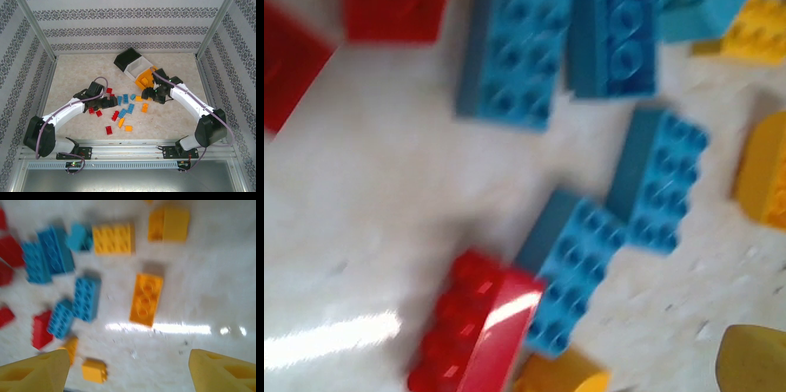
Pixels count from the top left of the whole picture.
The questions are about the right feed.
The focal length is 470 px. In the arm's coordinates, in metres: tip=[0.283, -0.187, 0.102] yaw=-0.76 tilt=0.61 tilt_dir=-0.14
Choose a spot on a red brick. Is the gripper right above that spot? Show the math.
Red brick: pixel (470, 344)
Spot straight below the gripper: (370, 242)
Gap right in the picture: about 0.027 m
Gap up in the picture: about -0.033 m
Picture right, in the arm's axes = (cos(yaw), sin(yaw)) = (cos(-0.76), sin(-0.76)) = (0.725, -0.689)
Picture up, in the arm's axes = (-sin(yaw), cos(yaw)) = (0.689, 0.725)
Move = gap right * picture right + gap up * picture up = 0.027 * (0.725, -0.689) + (-0.033) * (0.689, 0.725) = (-0.003, -0.043) m
Goal = tip + move = (0.283, -0.187) + (-0.003, -0.043) = (0.280, -0.230) m
Length of the move = sqrt((-0.003)^2 + (-0.043)^2) = 0.043 m
Lined up (within 0.02 m)? 0.043 >= 0.02, so no
